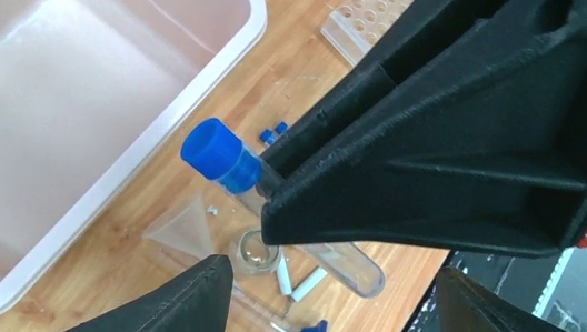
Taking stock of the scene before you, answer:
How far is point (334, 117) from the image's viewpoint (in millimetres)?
123

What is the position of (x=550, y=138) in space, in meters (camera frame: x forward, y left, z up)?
(0.117, -0.065, 0.007)

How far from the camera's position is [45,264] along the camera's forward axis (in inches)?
11.31

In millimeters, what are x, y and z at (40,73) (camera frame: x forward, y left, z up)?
(452, 223, 81)

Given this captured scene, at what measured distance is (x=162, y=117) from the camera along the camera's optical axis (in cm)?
32.4

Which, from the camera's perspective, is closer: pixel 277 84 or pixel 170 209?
pixel 170 209

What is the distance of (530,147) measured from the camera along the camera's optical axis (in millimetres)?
117

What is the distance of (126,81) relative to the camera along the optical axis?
0.468m

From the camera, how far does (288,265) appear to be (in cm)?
46.2

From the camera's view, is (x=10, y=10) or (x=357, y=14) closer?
(x=10, y=10)

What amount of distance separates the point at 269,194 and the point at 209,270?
1.10 inches

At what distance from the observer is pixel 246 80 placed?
501mm

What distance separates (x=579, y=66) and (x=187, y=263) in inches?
15.28

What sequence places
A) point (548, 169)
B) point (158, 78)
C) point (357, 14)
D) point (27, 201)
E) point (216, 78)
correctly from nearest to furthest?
point (548, 169) < point (216, 78) < point (27, 201) < point (158, 78) < point (357, 14)

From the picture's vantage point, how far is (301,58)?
52.3 cm

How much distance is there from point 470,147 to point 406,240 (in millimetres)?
30

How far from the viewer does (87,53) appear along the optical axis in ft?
1.530

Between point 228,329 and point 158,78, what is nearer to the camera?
point 228,329

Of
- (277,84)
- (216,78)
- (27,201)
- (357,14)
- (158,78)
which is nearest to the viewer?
(216,78)

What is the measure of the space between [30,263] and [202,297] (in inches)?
8.35

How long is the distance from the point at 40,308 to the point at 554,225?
0.413 metres

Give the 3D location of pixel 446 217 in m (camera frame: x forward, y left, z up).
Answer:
(0.126, -0.041, -0.014)

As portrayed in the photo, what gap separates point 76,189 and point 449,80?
40.3 cm
